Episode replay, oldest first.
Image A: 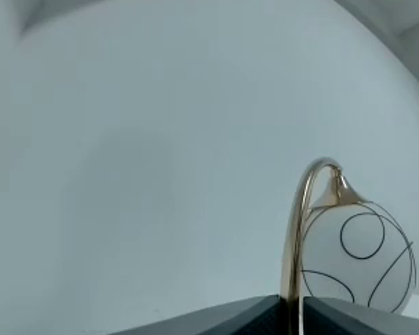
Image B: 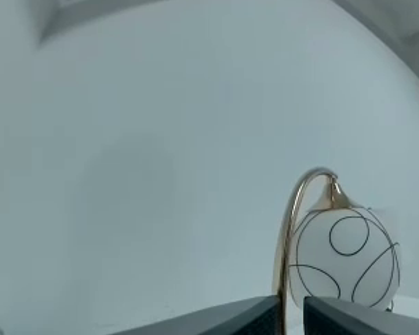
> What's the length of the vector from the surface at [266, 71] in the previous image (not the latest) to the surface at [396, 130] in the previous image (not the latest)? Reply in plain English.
Roughly 97.9 centimeters.
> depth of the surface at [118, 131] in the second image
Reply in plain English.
The depth is 54.2 centimeters.
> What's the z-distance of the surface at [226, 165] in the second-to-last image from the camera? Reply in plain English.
About 56.2 centimeters from the camera.
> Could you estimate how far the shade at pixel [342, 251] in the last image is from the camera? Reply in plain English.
Approximately 13.3 centimeters.
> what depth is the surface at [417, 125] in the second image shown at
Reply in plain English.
Somewhere near 103.6 centimeters.
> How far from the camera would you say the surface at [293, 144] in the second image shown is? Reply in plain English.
Around 66.3 centimeters.
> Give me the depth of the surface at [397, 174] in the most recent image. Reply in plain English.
I'd say 81.5 centimeters.
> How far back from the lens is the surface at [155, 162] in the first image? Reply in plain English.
Maybe 51.5 centimeters.
